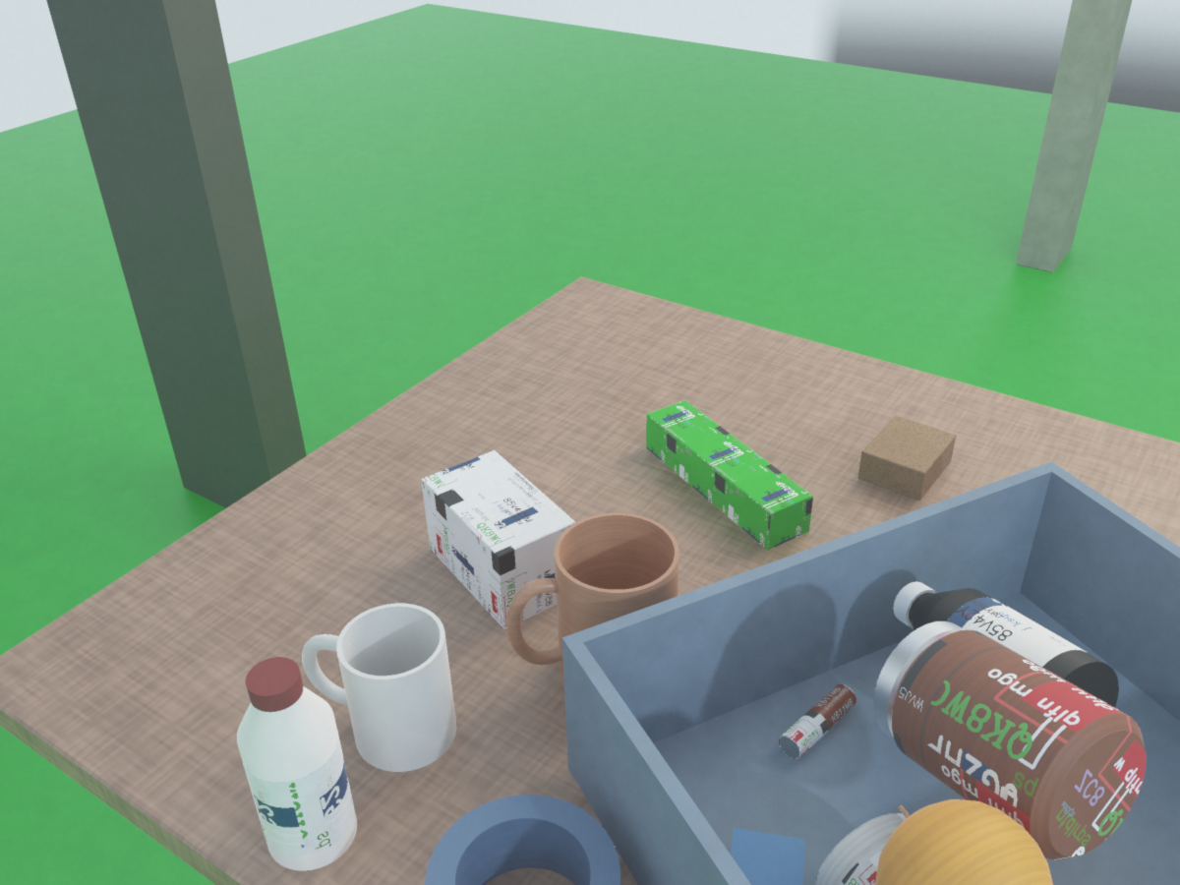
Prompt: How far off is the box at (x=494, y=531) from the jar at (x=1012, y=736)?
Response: 410 mm.

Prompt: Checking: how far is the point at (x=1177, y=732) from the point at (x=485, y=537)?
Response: 501 mm.

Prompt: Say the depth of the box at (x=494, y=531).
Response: 827 mm.

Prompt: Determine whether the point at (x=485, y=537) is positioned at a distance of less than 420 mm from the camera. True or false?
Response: False.

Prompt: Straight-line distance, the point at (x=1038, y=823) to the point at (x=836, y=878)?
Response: 122 mm.

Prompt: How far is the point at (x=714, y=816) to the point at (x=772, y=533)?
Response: 277 mm.

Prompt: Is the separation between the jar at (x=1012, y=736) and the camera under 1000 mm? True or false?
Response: True.

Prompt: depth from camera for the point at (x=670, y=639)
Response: 699 mm.

